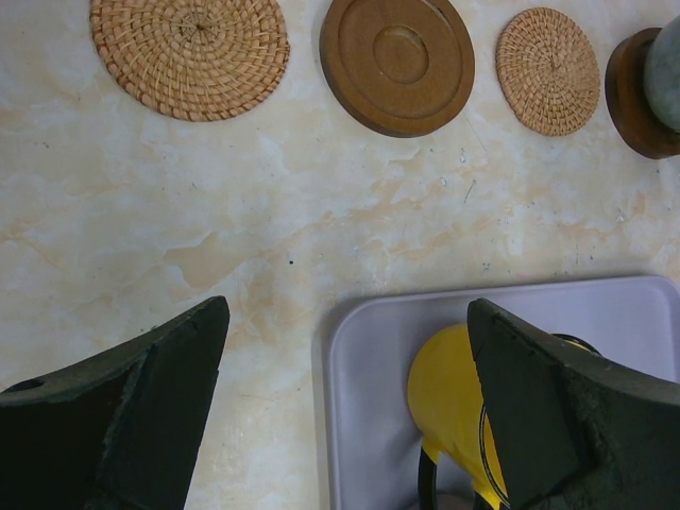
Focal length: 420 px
(1) Could you tell me how far to the left or right the yellow glazed mug seen at (444, 388) is from the fingers?
Solution: right 5.3 cm
(2) Are the gripper fingertips closer than 8 cm to the brown disc seen at (397, 57)?
Solution: no
(3) How far forward is the yellow glazed mug seen at (444, 388), measured from the fingertips along where the gripper points?
Solution: 1.0 cm
